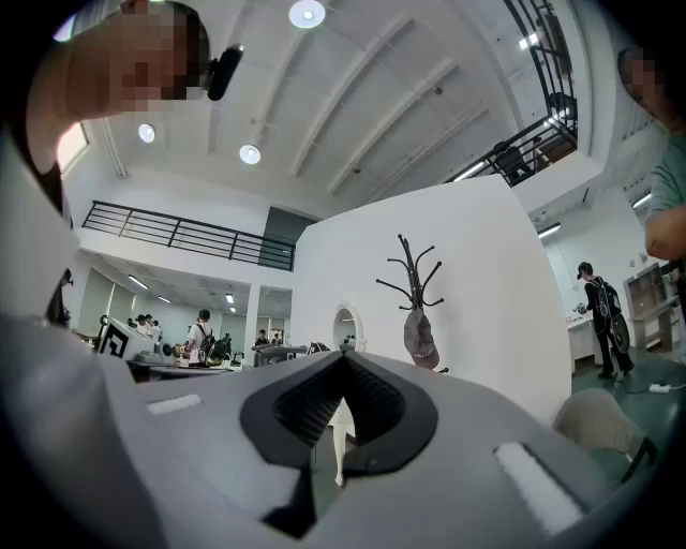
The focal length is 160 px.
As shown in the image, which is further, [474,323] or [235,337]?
[235,337]

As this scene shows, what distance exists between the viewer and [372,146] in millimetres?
4011

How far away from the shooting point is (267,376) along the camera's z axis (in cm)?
6.9

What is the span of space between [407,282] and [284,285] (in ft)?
10.93

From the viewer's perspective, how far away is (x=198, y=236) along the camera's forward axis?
3161mm

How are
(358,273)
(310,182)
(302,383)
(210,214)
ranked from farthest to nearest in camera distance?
(310,182) → (210,214) → (358,273) → (302,383)

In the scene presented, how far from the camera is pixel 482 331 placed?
0.69 m

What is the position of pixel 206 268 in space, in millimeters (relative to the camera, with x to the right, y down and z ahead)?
(-3129, -92, 3003)

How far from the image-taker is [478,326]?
71.7 cm

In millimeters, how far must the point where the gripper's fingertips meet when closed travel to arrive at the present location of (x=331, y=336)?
1977

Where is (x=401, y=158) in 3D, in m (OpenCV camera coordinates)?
(1.749, -3.554, 4.265)

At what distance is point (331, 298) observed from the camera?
2.16 m

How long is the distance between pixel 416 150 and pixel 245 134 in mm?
5053

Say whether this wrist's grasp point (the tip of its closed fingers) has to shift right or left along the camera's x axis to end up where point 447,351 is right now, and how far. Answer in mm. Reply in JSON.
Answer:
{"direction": "right", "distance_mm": 626}

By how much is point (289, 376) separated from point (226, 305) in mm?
6880

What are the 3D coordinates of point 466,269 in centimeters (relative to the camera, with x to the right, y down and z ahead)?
(74.0, -1.8, 85.0)

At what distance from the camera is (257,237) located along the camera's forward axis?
4.02 m

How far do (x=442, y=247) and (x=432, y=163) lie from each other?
501.5cm

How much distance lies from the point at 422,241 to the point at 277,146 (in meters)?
5.24

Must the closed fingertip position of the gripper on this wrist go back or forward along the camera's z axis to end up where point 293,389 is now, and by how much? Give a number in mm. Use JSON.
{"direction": "back", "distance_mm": 45}

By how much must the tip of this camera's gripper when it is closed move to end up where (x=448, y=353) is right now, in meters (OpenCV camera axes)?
(0.629, 0.432, 0.711)

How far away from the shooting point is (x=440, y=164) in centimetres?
415.1

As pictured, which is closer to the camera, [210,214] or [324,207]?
[210,214]

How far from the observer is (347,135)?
151.53 inches

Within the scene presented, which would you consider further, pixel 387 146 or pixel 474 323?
pixel 387 146

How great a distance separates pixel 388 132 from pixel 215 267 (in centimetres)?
562.4

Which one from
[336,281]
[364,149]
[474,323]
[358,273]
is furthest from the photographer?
[364,149]
